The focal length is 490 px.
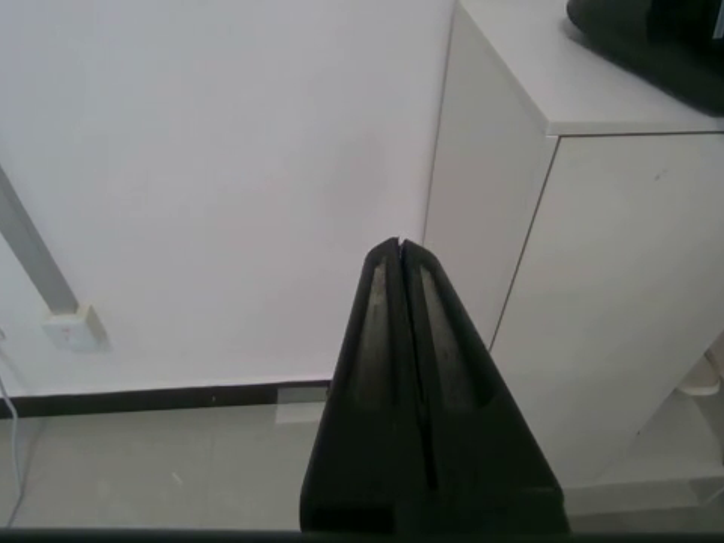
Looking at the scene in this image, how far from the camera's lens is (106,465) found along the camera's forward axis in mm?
753

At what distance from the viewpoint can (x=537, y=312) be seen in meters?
0.367

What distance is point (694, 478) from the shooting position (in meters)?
0.672

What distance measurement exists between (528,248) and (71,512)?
76.1 cm

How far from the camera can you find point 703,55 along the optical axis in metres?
0.292

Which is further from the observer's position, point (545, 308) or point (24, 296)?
point (24, 296)

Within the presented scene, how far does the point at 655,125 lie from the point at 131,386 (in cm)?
76.9

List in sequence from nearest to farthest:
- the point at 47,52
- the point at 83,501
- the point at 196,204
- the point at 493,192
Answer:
the point at 493,192 → the point at 47,52 → the point at 196,204 → the point at 83,501

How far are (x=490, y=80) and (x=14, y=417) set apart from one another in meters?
0.806

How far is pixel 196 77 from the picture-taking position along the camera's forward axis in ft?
1.538

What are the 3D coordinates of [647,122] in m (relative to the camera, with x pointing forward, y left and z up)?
(0.264, -0.153, 0.080)

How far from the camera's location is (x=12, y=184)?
524 mm

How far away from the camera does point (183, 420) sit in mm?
803

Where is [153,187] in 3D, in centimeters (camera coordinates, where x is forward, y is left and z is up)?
(53.9, 23.0, 9.2)

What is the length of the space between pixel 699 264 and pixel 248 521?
0.657 m

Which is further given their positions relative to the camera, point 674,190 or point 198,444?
point 198,444

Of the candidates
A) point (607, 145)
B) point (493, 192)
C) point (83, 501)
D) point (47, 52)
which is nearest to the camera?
point (607, 145)

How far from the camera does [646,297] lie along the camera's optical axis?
0.374 meters

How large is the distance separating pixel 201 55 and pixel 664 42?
0.374 m

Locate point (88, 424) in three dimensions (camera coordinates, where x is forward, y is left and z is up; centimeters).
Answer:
(79.1, 44.8, -25.1)

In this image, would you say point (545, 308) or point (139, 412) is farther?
point (139, 412)

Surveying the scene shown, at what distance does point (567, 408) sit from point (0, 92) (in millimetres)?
629

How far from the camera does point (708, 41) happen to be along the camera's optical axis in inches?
11.84
